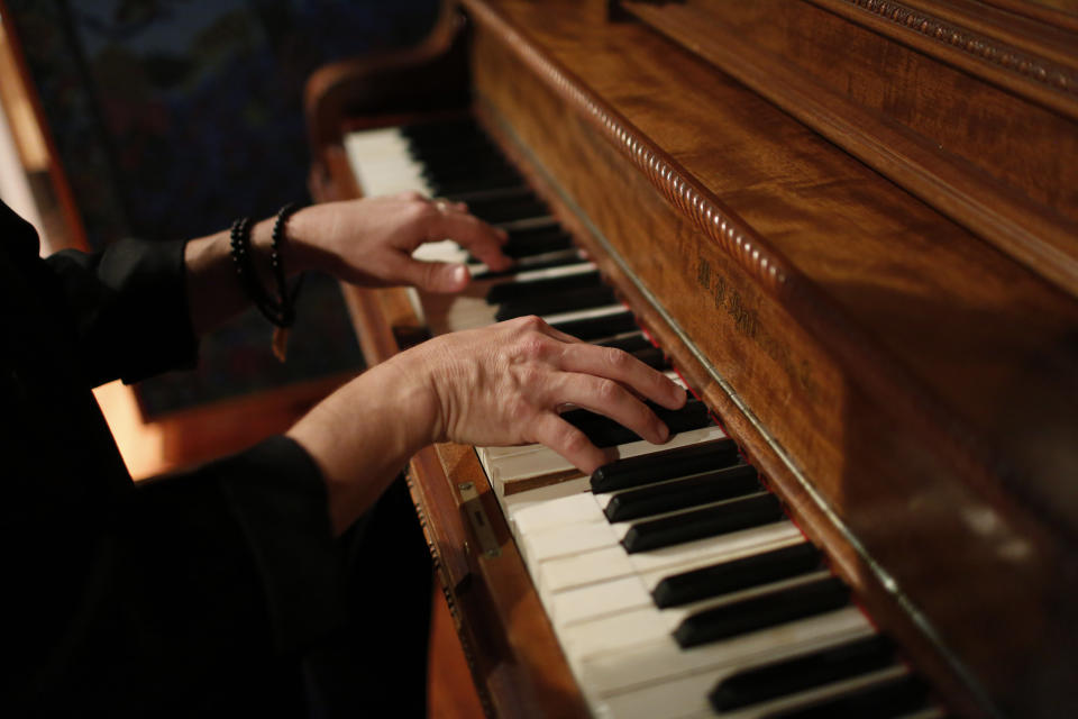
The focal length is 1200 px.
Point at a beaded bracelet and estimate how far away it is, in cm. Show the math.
Pixel: (254, 285)
Opposite edges: (249, 218), (283, 361)
Size in pixels = √((283 - 249)² + (361 - 218)²) = 147 px
True size ≈ 10.2 cm
Depth = focal length · true size / size in pixels = 1200 · 10.2 / 147 = 83.3 cm
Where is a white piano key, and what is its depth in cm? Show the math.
Pixel: (716, 652)
Opposite edges: (579, 676), (869, 625)
Size in pixels = √((869 - 579)² + (676 - 625)²) = 294 px
True size ≈ 13.8 cm
Depth = focal length · true size / size in pixels = 1200 · 13.8 / 294 = 56.3 cm
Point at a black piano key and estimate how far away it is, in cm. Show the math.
Pixel: (802, 673)
Opposite edges: (710, 698), (894, 648)
Size in pixels = √((894 - 710)² + (698 - 648)²) = 191 px
True size ≈ 8.7 cm
Depth = focal length · true size / size in pixels = 1200 · 8.7 / 191 = 54.7 cm
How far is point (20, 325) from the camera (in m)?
0.65
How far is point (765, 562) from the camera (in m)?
0.59
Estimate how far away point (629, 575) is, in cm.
59.8
